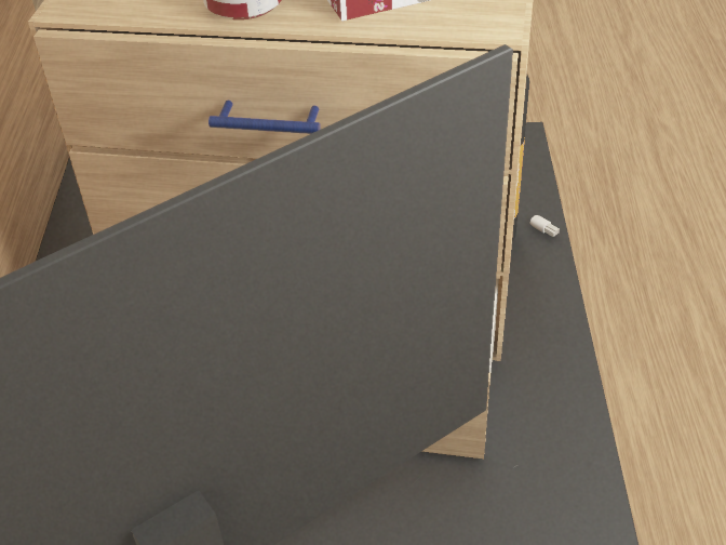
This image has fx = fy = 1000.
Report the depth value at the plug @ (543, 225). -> Approximately 130.8 cm
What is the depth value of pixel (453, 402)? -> Approximately 88.2 cm
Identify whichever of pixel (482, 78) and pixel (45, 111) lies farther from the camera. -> Pixel (45, 111)
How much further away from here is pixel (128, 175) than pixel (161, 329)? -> Approximately 43.4 cm
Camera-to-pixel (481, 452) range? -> Approximately 105.3 cm
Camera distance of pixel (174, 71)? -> Approximately 93.9 cm
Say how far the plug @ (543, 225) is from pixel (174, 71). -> Approximately 56.8 cm
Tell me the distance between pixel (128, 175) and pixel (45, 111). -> Approximately 42.4 cm
